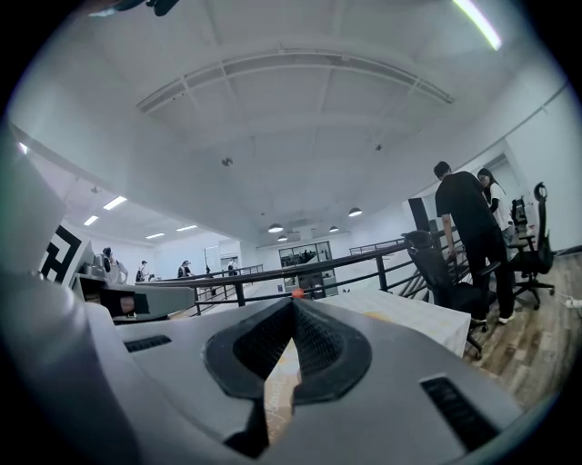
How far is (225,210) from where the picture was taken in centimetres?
394.7

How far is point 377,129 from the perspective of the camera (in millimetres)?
2519

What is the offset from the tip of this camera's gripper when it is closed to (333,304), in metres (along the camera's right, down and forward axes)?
(0.263, 0.421, 0.703)

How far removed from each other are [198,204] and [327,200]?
14.625ft

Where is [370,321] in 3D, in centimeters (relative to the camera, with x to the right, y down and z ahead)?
(4.3, 5.1, 6.3)

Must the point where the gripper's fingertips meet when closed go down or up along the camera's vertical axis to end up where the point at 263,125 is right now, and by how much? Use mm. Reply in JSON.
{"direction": "up", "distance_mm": 2165}

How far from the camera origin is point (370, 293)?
83.9 cm

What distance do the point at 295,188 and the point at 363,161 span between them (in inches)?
89.35

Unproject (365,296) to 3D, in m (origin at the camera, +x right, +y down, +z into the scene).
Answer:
(0.481, 0.438, 0.814)

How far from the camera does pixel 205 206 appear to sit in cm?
306.5

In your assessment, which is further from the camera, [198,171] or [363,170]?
[363,170]

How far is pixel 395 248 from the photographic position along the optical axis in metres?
1.235

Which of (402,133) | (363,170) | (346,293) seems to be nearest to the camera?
(346,293)

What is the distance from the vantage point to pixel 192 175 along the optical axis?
2.461 metres

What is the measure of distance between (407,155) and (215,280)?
5.147 metres

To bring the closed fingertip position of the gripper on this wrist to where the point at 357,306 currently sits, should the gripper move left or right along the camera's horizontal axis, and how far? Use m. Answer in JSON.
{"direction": "right", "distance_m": 0.378}

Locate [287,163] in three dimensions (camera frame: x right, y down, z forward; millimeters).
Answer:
(-153, -1789, 3397)

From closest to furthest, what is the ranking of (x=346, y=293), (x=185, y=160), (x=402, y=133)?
(x=346, y=293) < (x=185, y=160) < (x=402, y=133)

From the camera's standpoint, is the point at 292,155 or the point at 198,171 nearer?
the point at 198,171

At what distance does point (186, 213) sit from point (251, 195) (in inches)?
83.75

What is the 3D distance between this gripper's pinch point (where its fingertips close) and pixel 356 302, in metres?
0.846

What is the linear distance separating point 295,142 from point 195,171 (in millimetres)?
2323

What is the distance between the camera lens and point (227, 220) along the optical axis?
4.195 m

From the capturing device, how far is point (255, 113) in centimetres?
203.7

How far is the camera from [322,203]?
18.100ft

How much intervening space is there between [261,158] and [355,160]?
258.9 cm

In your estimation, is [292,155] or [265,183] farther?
[265,183]
